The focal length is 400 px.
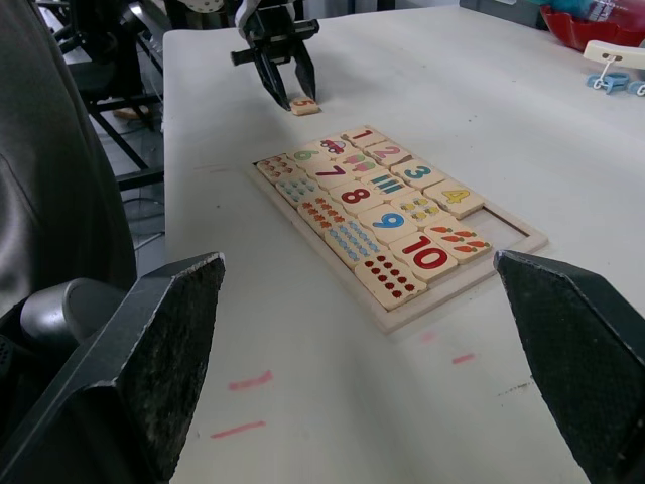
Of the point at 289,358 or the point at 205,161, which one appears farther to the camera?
the point at 205,161

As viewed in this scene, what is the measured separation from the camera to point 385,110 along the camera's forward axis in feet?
1.33

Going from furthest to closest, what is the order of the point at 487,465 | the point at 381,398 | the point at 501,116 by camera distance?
the point at 501,116 → the point at 381,398 → the point at 487,465

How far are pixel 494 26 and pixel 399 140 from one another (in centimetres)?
44.9

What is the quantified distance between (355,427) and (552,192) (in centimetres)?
22.6

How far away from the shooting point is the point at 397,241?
0.24 meters

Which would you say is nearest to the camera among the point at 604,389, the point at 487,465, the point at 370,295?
the point at 604,389

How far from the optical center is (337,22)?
2.366 ft

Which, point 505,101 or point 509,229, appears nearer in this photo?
point 509,229

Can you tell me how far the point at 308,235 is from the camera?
257 mm

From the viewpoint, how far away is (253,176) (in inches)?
12.51

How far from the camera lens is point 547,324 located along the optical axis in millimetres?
79

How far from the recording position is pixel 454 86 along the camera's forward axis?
1.471 feet

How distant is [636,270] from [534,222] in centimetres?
6.1

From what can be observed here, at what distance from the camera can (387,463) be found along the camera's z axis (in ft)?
0.50

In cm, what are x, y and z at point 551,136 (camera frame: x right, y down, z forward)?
(20.6, -9.0, 34.7)

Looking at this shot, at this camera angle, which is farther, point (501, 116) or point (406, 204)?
point (501, 116)

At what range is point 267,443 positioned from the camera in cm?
16.0

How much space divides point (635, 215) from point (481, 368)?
0.17 metres

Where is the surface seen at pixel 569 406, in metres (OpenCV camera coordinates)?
(0.047, 0.032, 0.073)

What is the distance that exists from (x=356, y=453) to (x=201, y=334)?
10.4 cm

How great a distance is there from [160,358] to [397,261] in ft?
0.59

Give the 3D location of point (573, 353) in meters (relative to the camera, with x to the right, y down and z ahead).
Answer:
(0.047, 0.021, 0.071)
